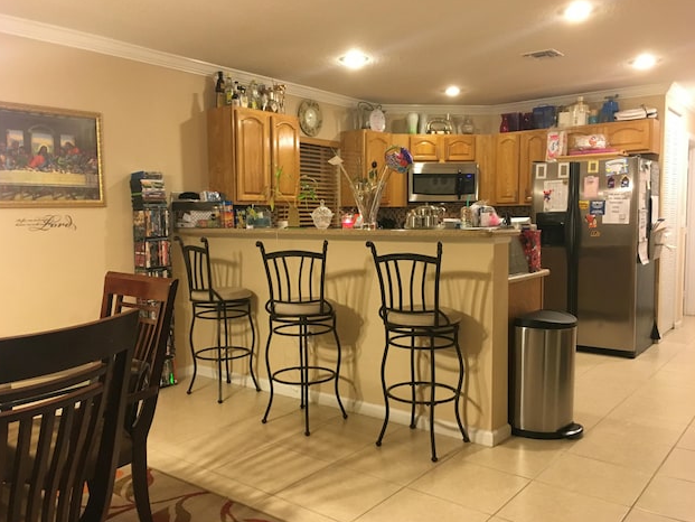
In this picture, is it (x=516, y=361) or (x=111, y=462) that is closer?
(x=111, y=462)

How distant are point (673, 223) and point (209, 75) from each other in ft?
15.7

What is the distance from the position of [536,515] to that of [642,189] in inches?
139

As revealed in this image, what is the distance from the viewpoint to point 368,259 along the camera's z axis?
141 inches

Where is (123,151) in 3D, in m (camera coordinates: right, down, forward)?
(-1.62, -0.79, 4.26)

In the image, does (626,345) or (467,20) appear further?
(626,345)

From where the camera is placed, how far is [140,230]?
4165mm

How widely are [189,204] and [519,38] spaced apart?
2.67 meters

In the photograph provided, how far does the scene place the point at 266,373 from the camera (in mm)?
4183

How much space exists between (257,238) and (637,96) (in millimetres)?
4071

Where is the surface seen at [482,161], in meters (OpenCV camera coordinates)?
(1.52, -1.11, 6.62)

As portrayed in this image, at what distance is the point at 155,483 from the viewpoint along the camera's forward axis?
9.06 ft

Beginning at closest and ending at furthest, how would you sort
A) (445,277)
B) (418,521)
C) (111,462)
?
(111,462) → (418,521) → (445,277)

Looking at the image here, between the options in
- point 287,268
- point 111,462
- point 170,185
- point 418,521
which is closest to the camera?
point 111,462

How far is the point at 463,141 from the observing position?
6.64m

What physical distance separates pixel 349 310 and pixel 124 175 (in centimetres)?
196

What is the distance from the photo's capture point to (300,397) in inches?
157

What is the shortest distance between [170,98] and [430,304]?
2.68 metres

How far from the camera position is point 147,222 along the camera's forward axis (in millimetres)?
4161

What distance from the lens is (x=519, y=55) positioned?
4.60 meters

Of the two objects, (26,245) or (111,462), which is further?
(26,245)

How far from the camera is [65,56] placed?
154 inches

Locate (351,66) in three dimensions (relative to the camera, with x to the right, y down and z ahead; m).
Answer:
(0.04, -1.61, 4.89)
